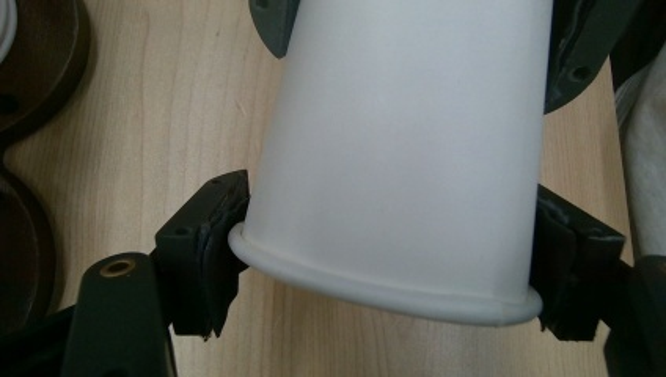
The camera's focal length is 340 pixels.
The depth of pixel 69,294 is 0.138m.
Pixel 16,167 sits 0.144m from the camera.
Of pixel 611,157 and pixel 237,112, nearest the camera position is pixel 237,112.
